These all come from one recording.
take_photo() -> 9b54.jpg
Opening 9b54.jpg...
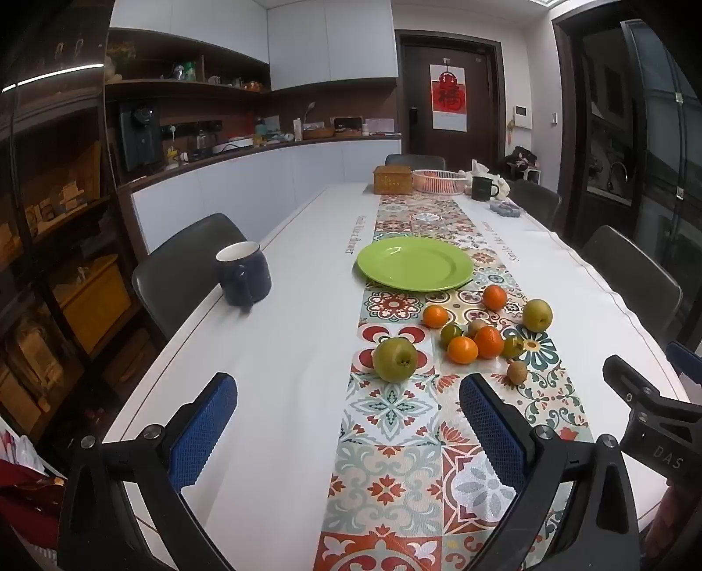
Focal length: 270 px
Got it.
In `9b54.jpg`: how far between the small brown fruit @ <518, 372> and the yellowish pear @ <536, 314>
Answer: 10.7 cm
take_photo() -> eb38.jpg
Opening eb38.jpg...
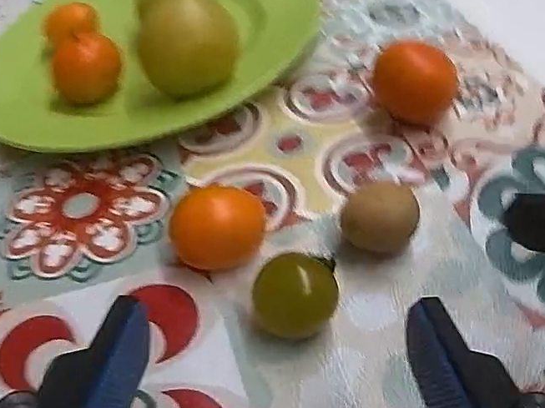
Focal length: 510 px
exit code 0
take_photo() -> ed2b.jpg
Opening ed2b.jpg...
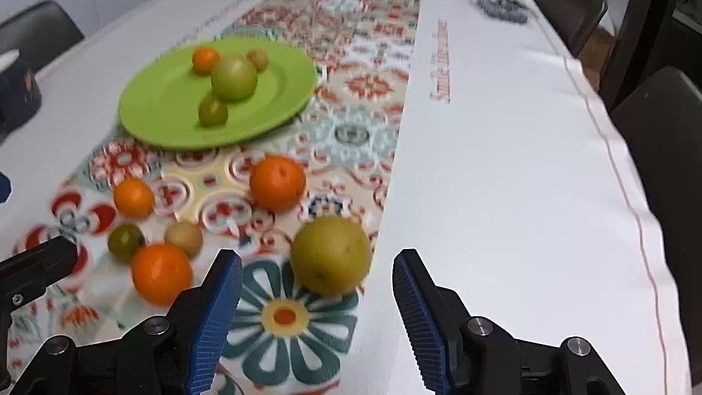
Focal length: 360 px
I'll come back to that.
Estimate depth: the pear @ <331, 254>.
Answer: 18.7 cm
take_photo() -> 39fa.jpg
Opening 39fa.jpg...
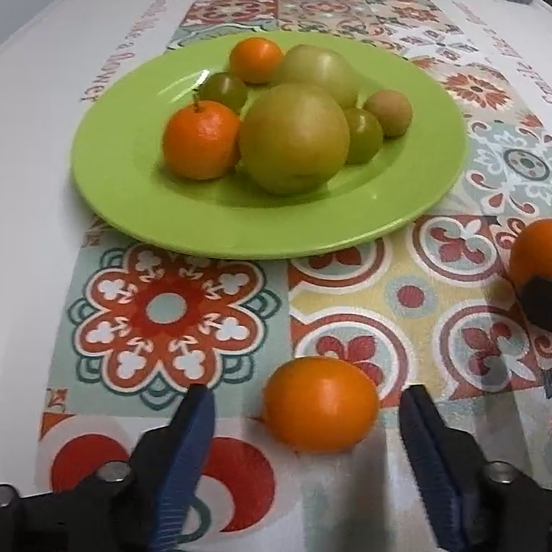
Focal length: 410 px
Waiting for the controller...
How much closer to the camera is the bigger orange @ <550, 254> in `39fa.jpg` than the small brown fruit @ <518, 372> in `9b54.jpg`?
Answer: 11.3 cm
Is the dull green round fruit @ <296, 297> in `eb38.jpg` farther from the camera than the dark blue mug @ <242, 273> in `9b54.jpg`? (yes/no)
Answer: No
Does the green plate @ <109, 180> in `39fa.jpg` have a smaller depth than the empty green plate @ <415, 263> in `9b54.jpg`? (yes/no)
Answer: Yes
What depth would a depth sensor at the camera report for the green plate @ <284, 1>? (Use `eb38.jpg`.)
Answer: 29.7 cm
